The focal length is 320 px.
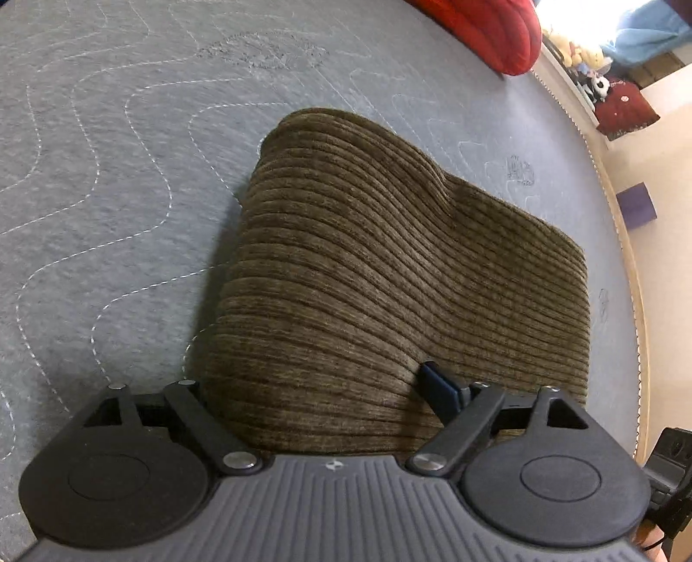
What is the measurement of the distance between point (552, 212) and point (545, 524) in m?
0.561

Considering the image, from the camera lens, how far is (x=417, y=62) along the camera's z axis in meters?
0.354

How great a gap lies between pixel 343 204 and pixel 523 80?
1.070 meters

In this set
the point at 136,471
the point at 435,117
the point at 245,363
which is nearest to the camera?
the point at 136,471

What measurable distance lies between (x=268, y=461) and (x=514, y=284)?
166 mm

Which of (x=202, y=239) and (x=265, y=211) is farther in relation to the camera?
(x=202, y=239)

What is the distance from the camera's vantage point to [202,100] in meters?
0.173

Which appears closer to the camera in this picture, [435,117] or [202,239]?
[202,239]

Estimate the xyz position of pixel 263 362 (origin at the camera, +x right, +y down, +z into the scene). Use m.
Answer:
(-0.026, 0.026, 0.109)

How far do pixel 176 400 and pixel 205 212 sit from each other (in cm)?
10.8

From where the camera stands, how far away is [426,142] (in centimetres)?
28.8

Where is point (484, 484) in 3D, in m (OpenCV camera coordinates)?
(0.029, 0.039, 0.050)

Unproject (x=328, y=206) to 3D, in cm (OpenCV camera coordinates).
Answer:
(-0.4, -3.2, 12.6)

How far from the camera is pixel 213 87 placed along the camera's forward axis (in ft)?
0.590

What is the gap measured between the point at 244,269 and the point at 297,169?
0.157 feet

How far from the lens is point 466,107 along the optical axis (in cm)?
38.4

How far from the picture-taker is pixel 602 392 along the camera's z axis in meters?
0.408

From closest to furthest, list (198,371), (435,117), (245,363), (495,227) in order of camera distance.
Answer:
(245,363), (198,371), (495,227), (435,117)

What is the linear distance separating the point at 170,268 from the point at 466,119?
0.404 m

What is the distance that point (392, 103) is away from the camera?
281mm

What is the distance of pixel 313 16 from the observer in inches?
10.60

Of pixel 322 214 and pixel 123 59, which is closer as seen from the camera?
pixel 322 214

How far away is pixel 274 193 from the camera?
12.8 cm
